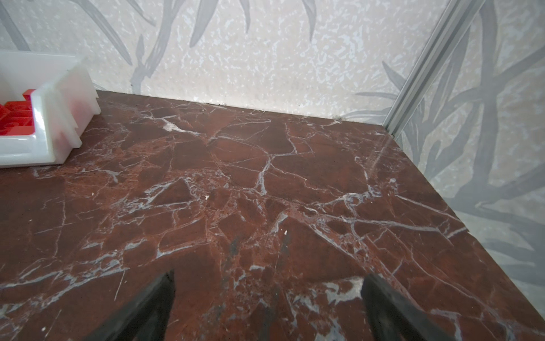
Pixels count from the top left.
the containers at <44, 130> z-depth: 21 centimeters.
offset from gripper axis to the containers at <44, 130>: Left: 23 centimeters and up: 3 centimeters.
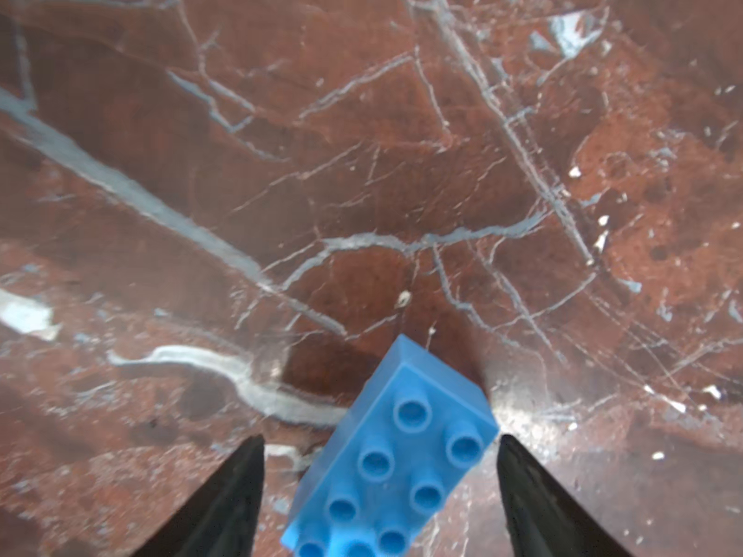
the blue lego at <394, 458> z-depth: 8 centimeters.
